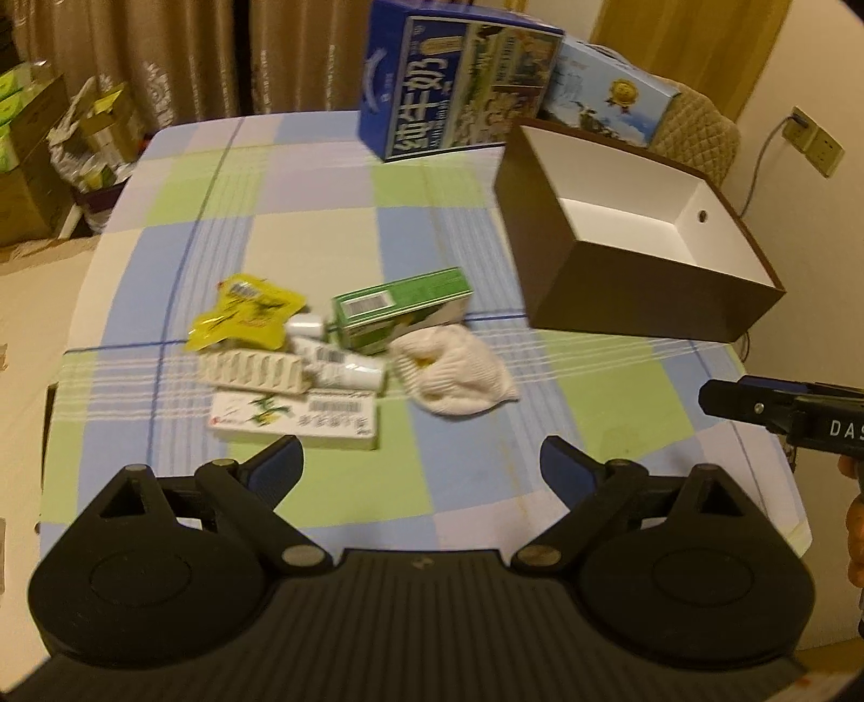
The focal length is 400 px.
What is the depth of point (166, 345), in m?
0.323
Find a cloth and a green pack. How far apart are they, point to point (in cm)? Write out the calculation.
Cloth: at (448, 371), depth ≈ 30.3 cm
Green pack: at (370, 318), depth ≈ 31.2 cm
Difference across the image ≈ 7.3 cm
Depth difference = 31.2 - 30.3 = 0.9 cm
Straight-line distance = sqrt(difference across the image^2 + depth difference^2) = sqrt(7.3^2 + 0.9^2) = 7.4 cm
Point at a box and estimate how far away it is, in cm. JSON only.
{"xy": [655, 235], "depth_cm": 54.9}
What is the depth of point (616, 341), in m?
0.414
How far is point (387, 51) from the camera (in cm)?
40.4
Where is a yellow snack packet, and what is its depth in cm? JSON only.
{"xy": [250, 313], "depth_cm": 30.1}
